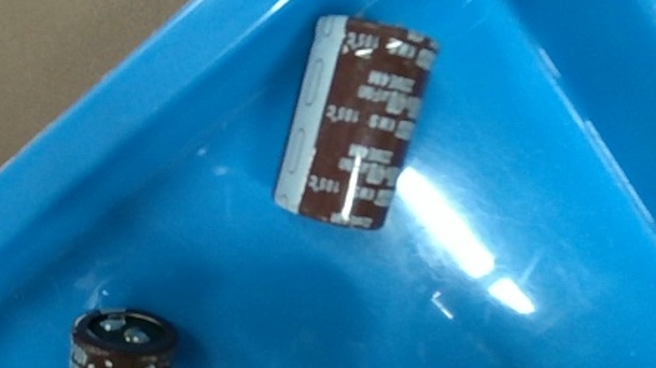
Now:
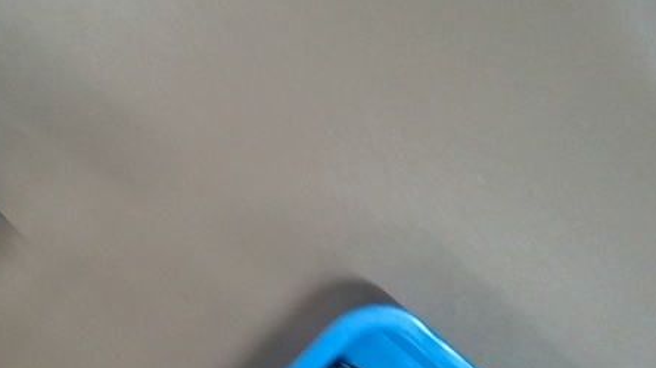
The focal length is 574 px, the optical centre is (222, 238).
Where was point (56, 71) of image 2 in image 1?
out of view
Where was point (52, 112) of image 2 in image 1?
out of view
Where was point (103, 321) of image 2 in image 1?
out of view
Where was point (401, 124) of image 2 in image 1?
out of view
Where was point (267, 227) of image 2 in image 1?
out of view
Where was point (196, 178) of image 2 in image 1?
out of view
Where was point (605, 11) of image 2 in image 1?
out of view
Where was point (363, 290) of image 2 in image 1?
out of view
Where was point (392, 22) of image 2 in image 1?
out of view
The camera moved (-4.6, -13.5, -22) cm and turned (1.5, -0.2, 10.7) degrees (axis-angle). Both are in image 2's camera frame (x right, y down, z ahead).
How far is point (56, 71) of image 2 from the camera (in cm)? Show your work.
Same point in image 1: out of view, so can't triangulate
Depth by eye ~ 33.3 cm
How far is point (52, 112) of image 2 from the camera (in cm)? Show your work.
Same point in image 1: out of view, so can't triangulate
Depth by eye ~ 33.8 cm
